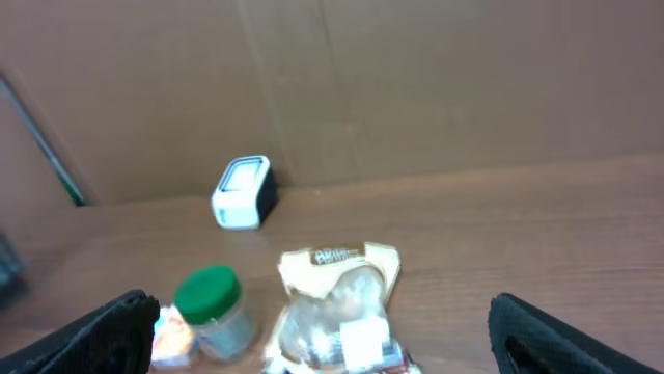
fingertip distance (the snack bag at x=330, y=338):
23.4 cm.
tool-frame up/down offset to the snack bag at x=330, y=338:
Down: 18.1 cm.
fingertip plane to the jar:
18.1 cm.
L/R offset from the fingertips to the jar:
Left: 11.8 cm.
